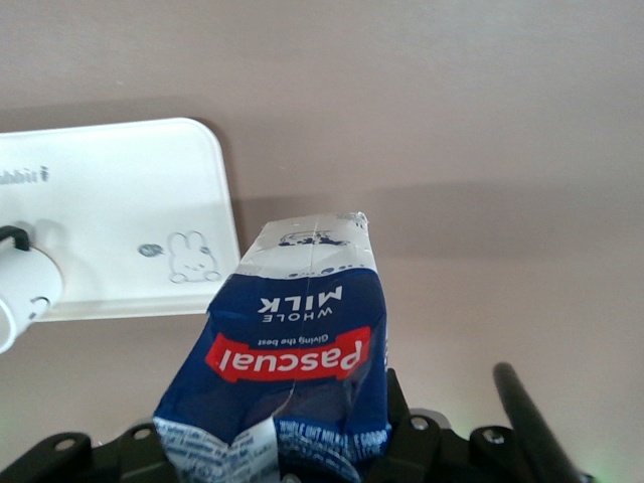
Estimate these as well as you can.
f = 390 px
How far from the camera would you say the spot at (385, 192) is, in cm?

40.5

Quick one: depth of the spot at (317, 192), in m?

0.407

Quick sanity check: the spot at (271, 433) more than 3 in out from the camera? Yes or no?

Yes

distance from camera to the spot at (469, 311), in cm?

46.1

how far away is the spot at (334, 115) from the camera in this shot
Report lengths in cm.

37.5

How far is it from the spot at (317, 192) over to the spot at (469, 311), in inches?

9.1

